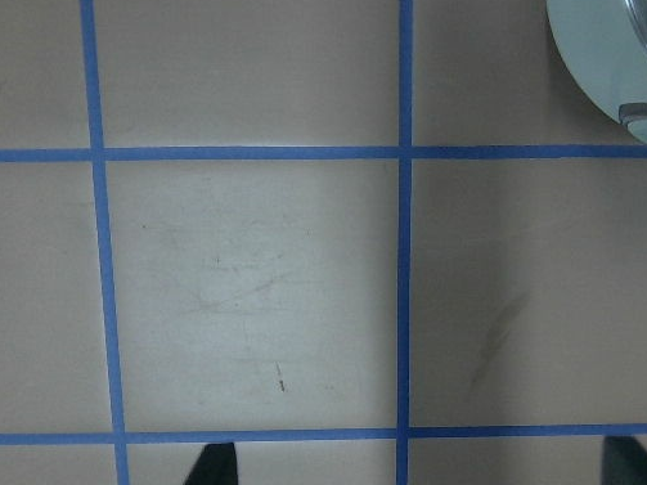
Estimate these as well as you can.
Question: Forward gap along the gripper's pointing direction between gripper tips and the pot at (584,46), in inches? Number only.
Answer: 9.4

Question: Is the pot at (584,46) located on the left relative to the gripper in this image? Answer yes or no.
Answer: No.

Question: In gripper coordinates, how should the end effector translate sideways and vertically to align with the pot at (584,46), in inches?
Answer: right: 5.0 and up: 6.2

